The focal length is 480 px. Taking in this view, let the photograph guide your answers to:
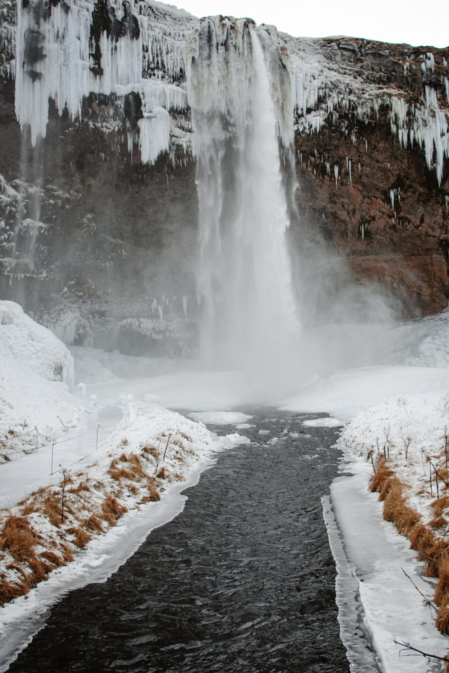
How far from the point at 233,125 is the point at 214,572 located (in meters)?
31.1

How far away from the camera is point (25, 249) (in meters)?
32.6

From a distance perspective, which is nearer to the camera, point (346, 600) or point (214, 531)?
point (346, 600)

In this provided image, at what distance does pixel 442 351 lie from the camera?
30.9m

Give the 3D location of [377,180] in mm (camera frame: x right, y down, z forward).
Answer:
(11135, -11354, 33818)

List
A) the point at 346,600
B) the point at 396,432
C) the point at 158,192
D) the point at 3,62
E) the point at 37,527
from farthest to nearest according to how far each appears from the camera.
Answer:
1. the point at 158,192
2. the point at 3,62
3. the point at 396,432
4. the point at 37,527
5. the point at 346,600

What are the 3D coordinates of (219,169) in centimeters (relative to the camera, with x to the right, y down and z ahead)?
(-32, -1186, 3348)

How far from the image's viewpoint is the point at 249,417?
21.9 m

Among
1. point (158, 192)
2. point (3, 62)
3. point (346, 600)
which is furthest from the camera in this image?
point (158, 192)

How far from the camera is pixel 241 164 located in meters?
33.4

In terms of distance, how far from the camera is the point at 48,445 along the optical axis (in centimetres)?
1379

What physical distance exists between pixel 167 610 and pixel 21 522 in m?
2.76

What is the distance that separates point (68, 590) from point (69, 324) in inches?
1270

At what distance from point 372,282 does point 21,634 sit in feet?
117

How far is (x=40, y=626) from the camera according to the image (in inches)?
207

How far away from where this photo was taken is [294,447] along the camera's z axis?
1483 centimetres

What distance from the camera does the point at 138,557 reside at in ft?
23.0

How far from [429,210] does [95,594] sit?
1383 inches

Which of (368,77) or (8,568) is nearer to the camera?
(8,568)

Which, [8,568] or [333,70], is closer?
[8,568]

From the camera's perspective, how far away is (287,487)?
410 inches

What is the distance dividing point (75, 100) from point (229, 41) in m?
10.3

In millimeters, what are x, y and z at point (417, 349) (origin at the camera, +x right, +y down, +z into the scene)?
(13275, 876, 32346)
